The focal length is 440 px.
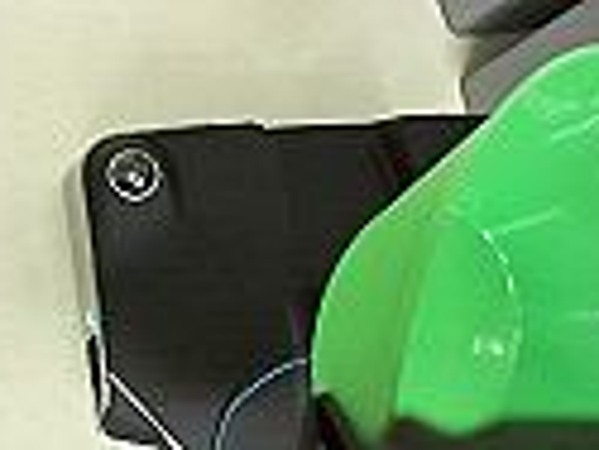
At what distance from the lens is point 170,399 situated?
39.8 cm

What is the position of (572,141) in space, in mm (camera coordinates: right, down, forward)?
(107, -33, 180)

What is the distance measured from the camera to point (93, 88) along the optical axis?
72.8 cm

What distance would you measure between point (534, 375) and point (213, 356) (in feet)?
0.977

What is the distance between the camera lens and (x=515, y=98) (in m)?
0.159

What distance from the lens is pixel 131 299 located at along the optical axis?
41.5 cm

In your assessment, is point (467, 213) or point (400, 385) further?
point (467, 213)

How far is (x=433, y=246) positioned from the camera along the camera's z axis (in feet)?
0.414

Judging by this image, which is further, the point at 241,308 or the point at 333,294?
the point at 241,308

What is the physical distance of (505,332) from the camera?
20.2 cm

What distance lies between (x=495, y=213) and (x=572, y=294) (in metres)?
0.048

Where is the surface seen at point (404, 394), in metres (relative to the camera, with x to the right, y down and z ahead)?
(0.041, 0.068, 0.177)

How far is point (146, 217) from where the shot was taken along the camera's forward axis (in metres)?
0.443

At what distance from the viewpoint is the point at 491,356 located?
0.651ft

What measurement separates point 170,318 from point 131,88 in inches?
19.81

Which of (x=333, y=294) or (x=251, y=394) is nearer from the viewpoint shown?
(x=333, y=294)

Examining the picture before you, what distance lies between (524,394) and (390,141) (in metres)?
0.463
